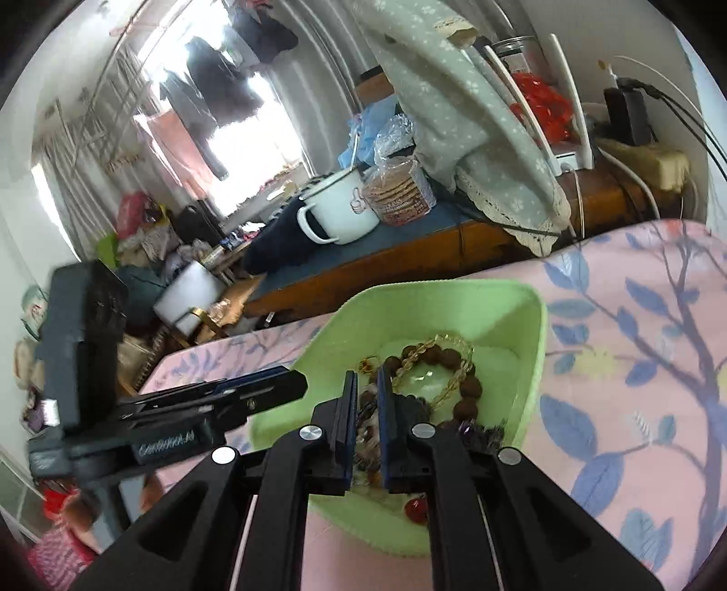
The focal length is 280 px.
Input: How far does the camera sit from pixel <455, 133>? Answer in a sentence.
Output: It's roughly 21.8 centimeters from the lens.
Input: What is the distance between the camera and pixel <333, 254>? Tell me briefly.
Output: 38.0 centimeters, roughly.
Input: I want to know how far pixel <334, 243> is from pixel <441, 353>. Tell me briefly.
Output: roughly 25.5 centimeters
Input: how much deeper in the frame is pixel <202, 297> than pixel <334, 243>
Answer in a sentence.
Output: It's 120.5 centimeters deeper.
Input: Which is nearer to the camera, would you say: pixel <591, 225> or pixel <491, 468>? Answer in a sentence.
Output: That's pixel <491, 468>.
Input: Tell me the distance between the camera and pixel <441, 353>. Tell me briefly.
Output: Looks like 19.9 centimeters.
Input: Please estimate how far pixel <491, 468> lies from pixel <202, 297>. Answer in a sentence.
Output: I'd say 189.4 centimeters.
